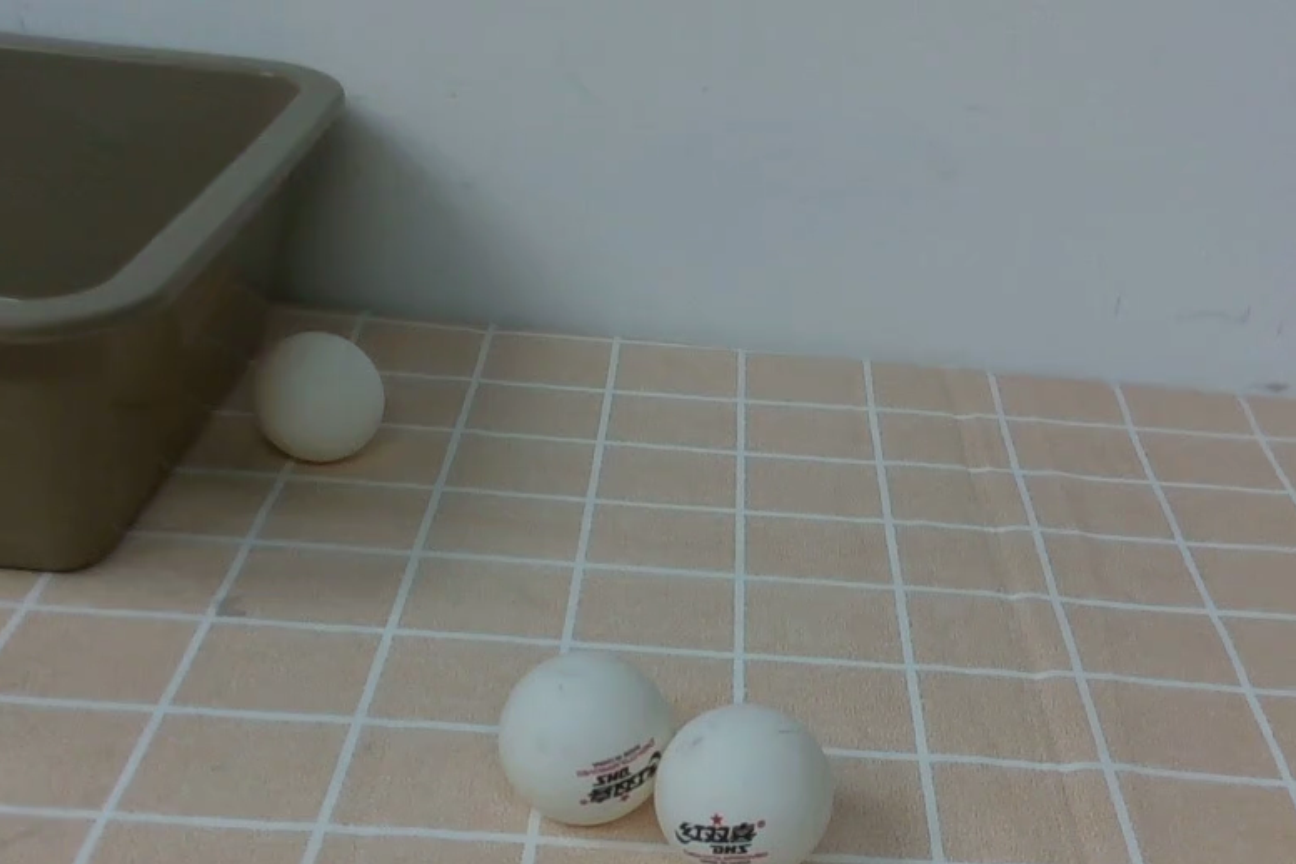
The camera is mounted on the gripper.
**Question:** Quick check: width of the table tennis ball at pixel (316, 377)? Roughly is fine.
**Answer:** approx. 4 cm

